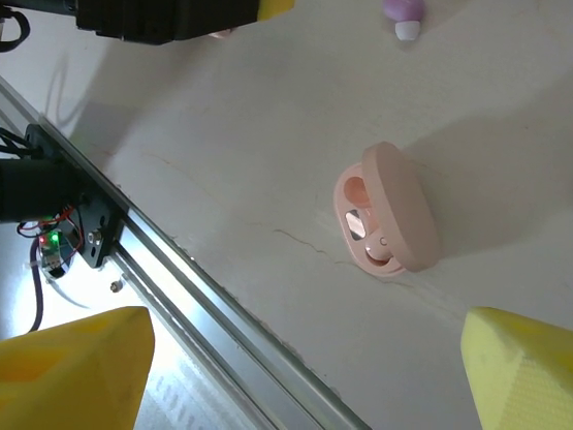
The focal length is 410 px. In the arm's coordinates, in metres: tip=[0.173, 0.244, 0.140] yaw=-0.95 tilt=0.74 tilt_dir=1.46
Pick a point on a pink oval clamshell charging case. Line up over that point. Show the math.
Pink oval clamshell charging case: at (385, 208)
Where the gripper would land: (429, 263)
Error right in the picture ~ -0.014 m
Error up in the picture ~ 0.023 m
Picture right, in the arm's axes = (cos(yaw), sin(yaw)) = (cos(-0.95), sin(-0.95)) = (0.582, -0.813)
Picture up, in the arm's axes = (-sin(yaw), cos(yaw)) = (0.813, 0.582)
Move = error right * picture right + error up * picture up = -0.014 * (0.582, -0.813) + 0.023 * (0.813, 0.582) = (0.011, 0.025) m
Target = tip + move = (0.173, 0.244) + (0.011, 0.025) = (0.184, 0.269) m
Length of the move = sqrt(0.011**2 + 0.025**2) = 0.027 m
Lined up before the move (within 0.02 m)? 0.027 >= 0.02, so no
